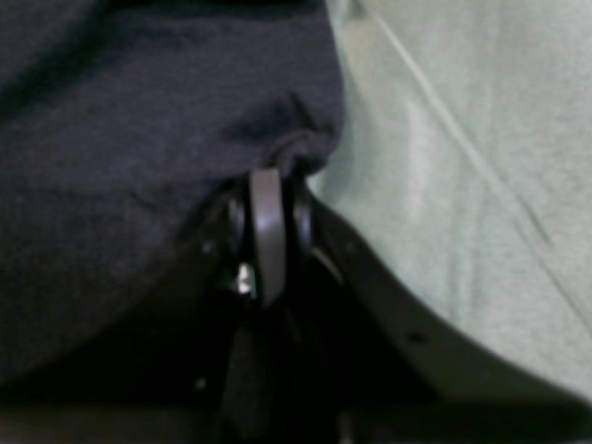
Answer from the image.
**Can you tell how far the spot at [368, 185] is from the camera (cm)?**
11.8 centimeters

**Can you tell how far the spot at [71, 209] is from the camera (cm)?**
12.1 centimeters

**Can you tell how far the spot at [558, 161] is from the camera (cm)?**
11.4 centimeters

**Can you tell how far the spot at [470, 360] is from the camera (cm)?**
5.4 centimeters

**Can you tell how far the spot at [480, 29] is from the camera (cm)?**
12.5 centimeters

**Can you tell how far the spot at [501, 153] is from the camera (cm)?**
11.6 centimeters

